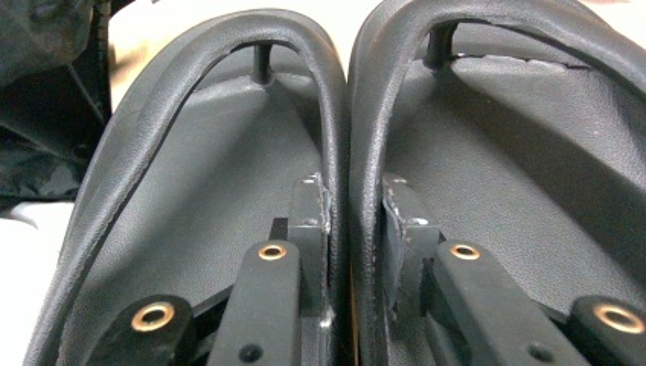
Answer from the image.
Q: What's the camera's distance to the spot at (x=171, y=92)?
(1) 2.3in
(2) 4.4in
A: (2) 4.4in
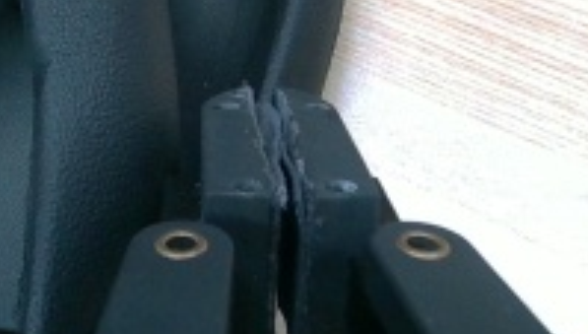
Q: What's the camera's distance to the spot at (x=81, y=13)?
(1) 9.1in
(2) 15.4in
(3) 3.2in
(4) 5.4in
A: (3) 3.2in
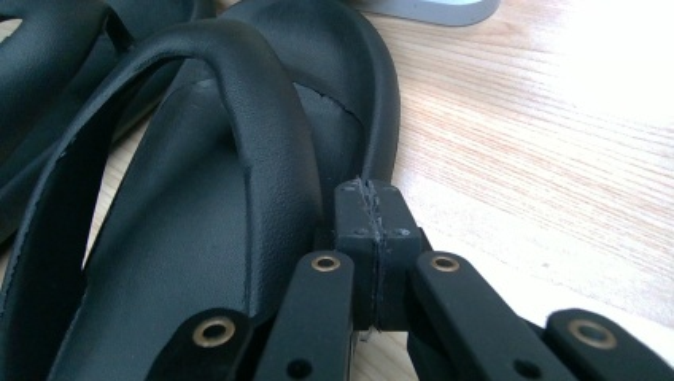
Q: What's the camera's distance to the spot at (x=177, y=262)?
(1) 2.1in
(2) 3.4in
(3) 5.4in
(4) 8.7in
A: (3) 5.4in
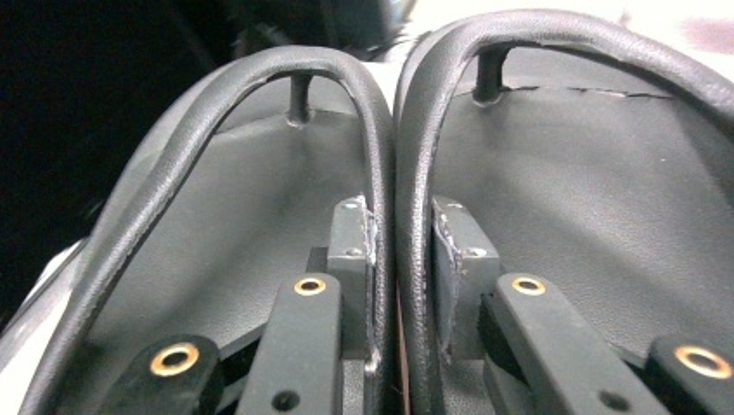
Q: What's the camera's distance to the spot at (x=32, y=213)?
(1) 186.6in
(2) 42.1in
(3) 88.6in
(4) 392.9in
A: (2) 42.1in
